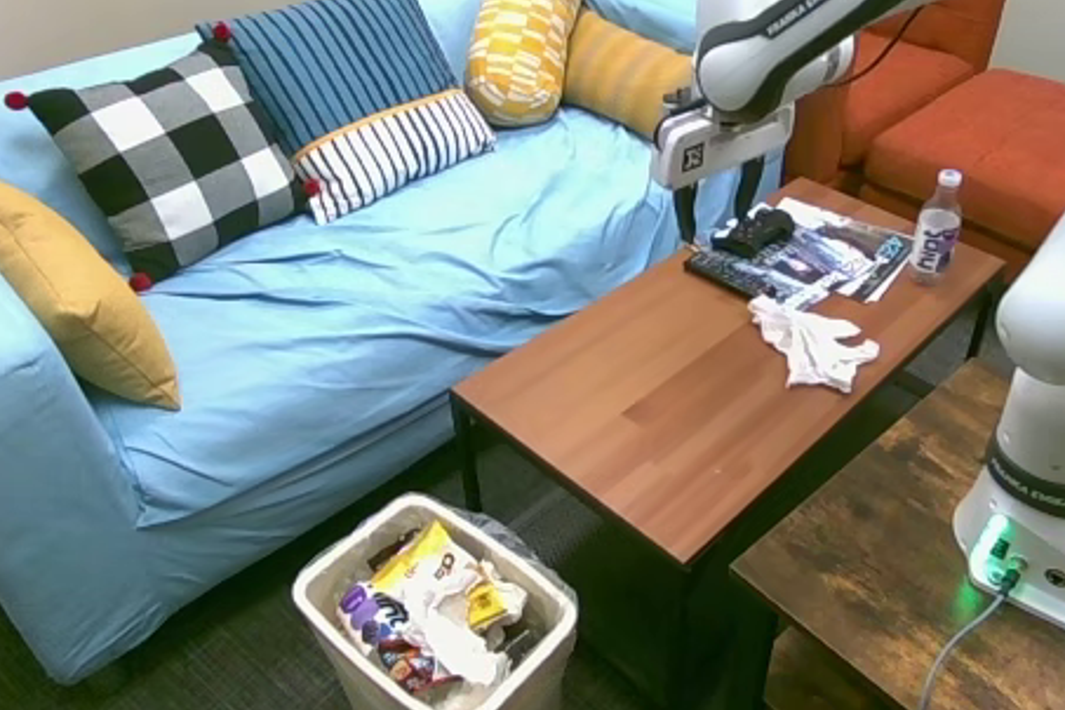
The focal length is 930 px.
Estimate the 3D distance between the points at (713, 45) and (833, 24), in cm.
13.1
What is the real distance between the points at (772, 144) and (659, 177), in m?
0.168
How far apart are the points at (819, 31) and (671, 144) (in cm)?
25.9
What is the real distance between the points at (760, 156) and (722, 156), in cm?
7.7
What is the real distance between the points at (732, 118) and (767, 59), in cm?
7.6
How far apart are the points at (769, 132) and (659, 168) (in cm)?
16.1
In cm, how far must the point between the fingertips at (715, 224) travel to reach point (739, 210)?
4.0
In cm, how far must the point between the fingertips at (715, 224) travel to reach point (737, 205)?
4.1
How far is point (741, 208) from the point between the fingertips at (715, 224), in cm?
4.2
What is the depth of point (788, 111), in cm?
113.2
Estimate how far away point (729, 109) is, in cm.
91.4
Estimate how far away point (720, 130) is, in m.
1.081
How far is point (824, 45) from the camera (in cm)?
83.2
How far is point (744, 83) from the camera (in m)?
0.890
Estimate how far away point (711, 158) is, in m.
1.096
